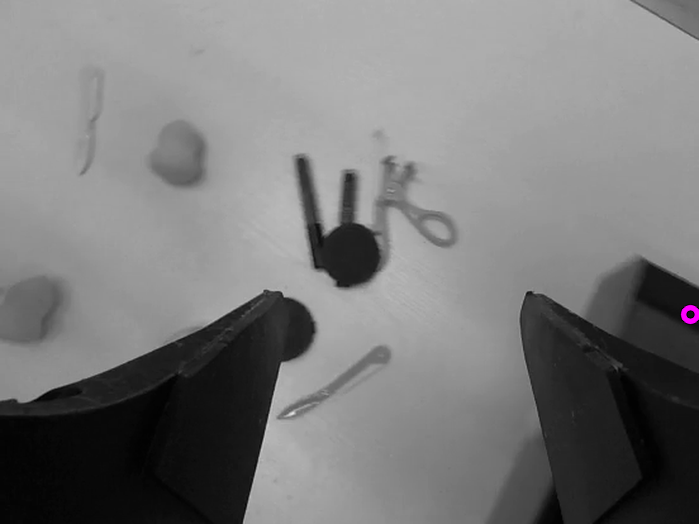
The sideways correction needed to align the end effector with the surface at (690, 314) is 15.5 centimetres right.
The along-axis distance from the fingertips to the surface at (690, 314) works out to 5.9 centimetres.
